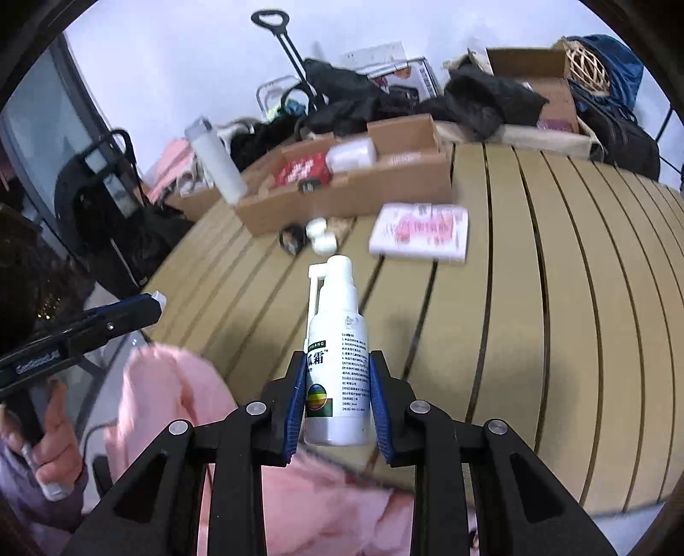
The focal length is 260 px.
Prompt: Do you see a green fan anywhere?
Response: No

